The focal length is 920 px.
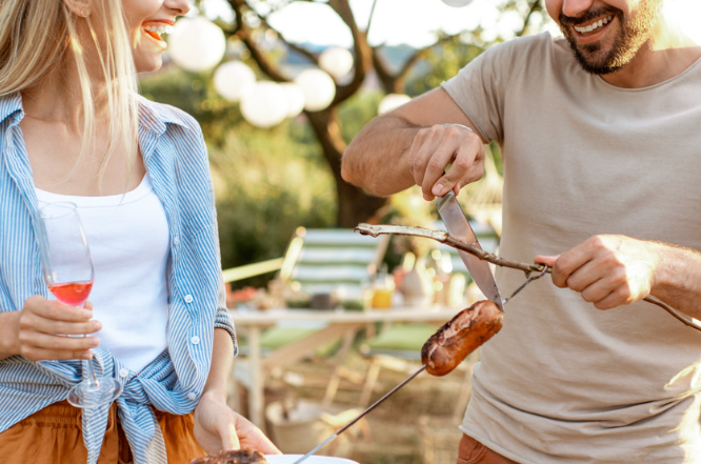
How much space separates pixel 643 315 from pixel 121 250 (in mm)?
1191

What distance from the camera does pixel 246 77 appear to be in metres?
9.38

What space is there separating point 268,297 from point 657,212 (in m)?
4.96

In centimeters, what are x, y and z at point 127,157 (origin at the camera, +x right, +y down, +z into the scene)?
(-50, -17, 207)

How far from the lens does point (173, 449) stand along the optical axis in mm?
2002

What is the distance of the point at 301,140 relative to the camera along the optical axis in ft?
67.9

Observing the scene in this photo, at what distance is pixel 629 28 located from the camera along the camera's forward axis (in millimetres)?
2090

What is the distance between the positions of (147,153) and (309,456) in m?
0.81

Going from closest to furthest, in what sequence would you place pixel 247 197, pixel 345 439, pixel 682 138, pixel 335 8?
1. pixel 682 138
2. pixel 345 439
3. pixel 335 8
4. pixel 247 197

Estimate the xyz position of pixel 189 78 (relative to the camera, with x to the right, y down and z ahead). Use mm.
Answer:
(-3999, -3836, 22874)

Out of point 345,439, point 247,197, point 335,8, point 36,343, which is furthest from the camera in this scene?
point 247,197

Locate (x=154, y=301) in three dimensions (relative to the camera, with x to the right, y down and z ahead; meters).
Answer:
(-0.43, 0.15, 2.04)

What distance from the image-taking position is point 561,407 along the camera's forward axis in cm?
212

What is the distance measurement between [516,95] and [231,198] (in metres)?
11.5

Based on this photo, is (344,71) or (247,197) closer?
(344,71)

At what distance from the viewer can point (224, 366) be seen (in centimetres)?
216

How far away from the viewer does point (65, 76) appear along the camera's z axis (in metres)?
2.10

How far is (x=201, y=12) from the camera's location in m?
10.5

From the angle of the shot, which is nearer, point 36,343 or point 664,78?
point 36,343

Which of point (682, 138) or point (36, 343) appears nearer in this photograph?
point (36, 343)

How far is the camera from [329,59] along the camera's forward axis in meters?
10.9

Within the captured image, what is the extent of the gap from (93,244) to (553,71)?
47.1 inches

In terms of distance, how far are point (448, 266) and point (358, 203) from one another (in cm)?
315
